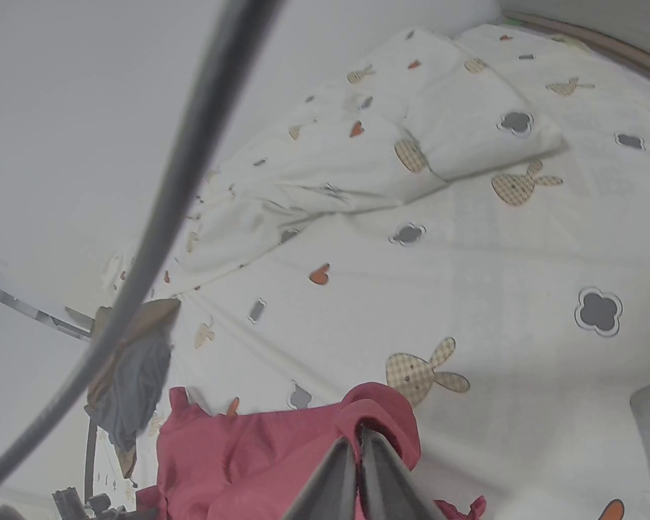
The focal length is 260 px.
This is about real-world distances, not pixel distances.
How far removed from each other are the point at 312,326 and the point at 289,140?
1.612 feet

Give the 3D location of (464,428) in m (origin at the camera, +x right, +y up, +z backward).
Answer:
(0.119, -0.145, -0.178)

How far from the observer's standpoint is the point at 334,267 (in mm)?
385

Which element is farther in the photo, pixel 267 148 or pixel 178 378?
pixel 267 148

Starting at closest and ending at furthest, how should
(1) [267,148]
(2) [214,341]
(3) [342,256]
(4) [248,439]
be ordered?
(4) [248,439] → (3) [342,256] → (2) [214,341] → (1) [267,148]

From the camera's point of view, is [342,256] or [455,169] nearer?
[455,169]

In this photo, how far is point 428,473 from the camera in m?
0.17

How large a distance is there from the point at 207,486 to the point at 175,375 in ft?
0.98

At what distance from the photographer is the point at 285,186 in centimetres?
46.5

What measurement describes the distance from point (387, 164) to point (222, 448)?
0.44 m

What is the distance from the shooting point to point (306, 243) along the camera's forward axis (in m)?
0.46

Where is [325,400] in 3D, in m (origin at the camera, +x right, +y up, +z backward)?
(-0.003, -0.160, -0.278)

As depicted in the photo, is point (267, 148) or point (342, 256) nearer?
point (342, 256)

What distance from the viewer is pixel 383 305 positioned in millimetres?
300

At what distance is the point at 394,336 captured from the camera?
0.886 feet

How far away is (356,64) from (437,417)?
2.909 feet

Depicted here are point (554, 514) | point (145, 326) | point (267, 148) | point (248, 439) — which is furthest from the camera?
point (267, 148)

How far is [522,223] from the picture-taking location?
24.4cm

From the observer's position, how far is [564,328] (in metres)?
0.17

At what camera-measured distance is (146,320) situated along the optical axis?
62.5 centimetres

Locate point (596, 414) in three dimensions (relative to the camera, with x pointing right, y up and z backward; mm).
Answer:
(211, -113, -116)

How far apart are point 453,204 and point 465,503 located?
330 millimetres

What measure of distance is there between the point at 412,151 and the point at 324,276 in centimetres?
21.2
